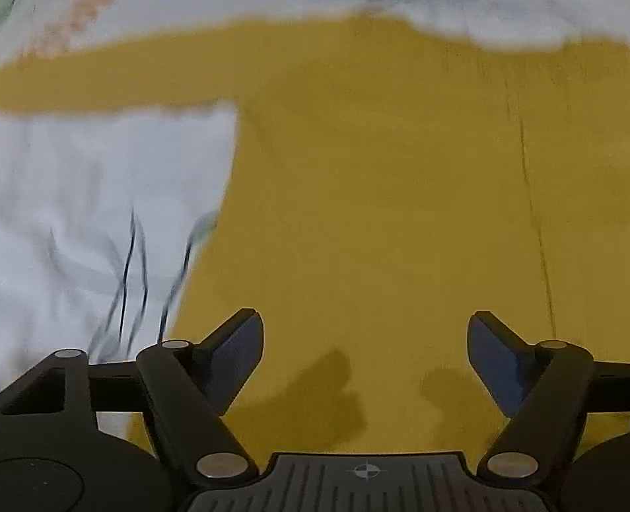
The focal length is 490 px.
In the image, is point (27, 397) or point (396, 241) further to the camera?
point (396, 241)

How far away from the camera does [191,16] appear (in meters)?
0.479

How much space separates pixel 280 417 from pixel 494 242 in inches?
6.09

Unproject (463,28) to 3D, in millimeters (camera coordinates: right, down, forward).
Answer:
(141, -220, 425)

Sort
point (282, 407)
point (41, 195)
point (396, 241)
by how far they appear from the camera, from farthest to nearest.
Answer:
point (41, 195) → point (396, 241) → point (282, 407)

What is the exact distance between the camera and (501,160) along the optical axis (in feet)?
1.023

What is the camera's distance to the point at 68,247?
0.297m

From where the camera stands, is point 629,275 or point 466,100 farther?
point 466,100

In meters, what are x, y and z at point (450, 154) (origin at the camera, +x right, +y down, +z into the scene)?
(0.092, -0.068, 0.320)

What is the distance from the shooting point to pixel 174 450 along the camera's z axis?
6.9cm

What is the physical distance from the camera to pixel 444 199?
0.296m

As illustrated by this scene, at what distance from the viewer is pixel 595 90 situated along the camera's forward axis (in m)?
0.346

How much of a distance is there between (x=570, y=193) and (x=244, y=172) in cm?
21.6

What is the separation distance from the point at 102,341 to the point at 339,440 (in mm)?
142

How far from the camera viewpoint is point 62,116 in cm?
38.4

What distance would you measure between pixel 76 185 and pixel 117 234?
0.067 m

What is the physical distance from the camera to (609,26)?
41.6 cm

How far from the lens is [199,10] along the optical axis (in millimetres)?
487

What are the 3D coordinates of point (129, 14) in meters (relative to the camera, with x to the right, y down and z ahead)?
(-0.224, -0.274, 0.497)

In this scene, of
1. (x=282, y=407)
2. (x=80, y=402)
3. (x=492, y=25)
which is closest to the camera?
(x=80, y=402)

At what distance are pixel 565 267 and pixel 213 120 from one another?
27.1cm

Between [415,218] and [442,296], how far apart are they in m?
0.056
